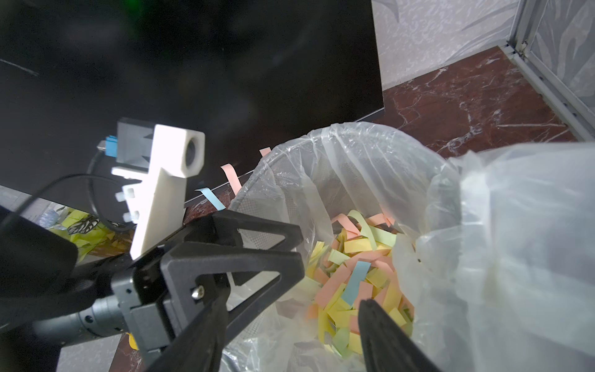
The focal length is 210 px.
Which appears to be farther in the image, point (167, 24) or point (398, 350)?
point (167, 24)

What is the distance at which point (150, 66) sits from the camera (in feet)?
0.787

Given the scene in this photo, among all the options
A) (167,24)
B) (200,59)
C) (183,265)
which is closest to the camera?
(183,265)

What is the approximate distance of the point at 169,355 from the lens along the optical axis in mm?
62

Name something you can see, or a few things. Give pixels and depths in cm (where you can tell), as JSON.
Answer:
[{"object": "blue sticky note", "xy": [210, 198]}, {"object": "pink sticky note", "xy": [231, 176], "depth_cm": 39.6}]

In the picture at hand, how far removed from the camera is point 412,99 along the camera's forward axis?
0.524 meters

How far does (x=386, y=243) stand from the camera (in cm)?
33.3

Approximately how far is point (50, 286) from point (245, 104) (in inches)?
9.85

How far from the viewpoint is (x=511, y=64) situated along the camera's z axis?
1.460 feet

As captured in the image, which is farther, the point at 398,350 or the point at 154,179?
the point at 154,179

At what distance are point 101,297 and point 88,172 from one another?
314 millimetres

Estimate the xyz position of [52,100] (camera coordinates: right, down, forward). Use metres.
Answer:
(-0.292, -0.099, 0.255)

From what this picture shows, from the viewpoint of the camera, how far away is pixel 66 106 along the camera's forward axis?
26.3 centimetres

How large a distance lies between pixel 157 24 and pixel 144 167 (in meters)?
0.165

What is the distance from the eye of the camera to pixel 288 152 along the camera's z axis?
0.813ft

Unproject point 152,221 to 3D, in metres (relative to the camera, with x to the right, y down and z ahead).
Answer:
(-0.091, 0.021, 0.138)

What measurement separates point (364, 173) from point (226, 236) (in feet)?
0.553

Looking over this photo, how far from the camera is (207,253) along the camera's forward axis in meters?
0.125
